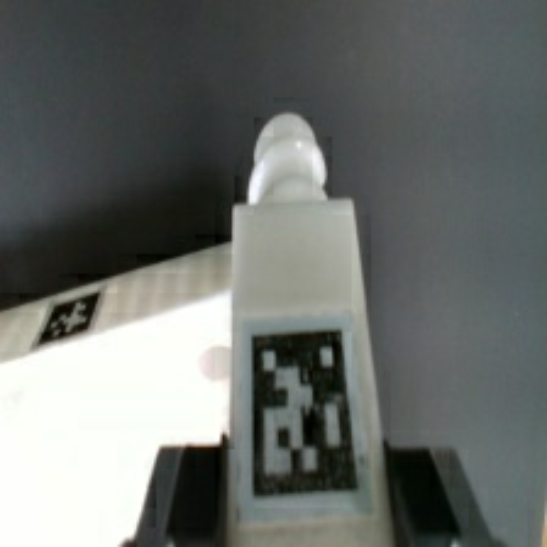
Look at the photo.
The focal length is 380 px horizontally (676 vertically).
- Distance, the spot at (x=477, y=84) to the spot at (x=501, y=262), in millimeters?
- 59 millimetres
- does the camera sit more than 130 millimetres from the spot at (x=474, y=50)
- yes
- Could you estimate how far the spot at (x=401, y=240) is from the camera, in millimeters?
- 194 millimetres
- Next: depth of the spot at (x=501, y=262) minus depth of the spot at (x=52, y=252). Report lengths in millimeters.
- 40 millimetres
